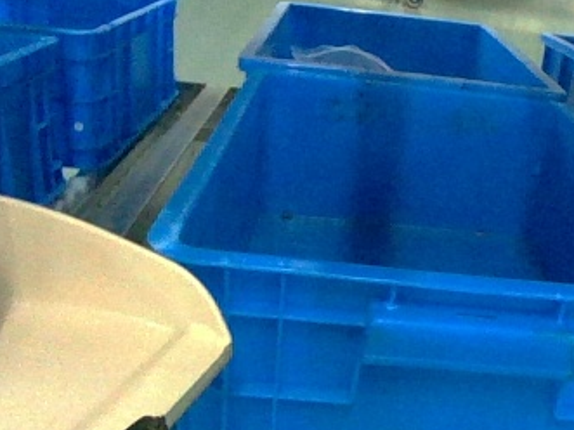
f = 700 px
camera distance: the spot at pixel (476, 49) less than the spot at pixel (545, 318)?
No.

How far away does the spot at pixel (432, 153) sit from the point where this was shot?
75 cm.

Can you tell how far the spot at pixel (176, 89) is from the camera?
119 cm.

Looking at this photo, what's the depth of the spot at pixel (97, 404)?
28 cm.

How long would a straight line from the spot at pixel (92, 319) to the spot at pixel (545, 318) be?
21 cm.

